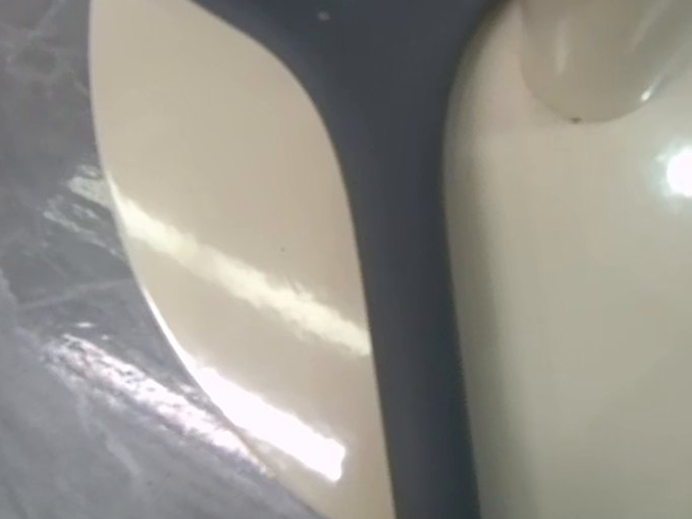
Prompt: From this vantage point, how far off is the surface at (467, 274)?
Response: Approx. 9.1cm.

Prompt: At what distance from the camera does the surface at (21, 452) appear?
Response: Approx. 11.5cm.

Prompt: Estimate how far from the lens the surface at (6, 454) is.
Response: Approx. 11.6cm.

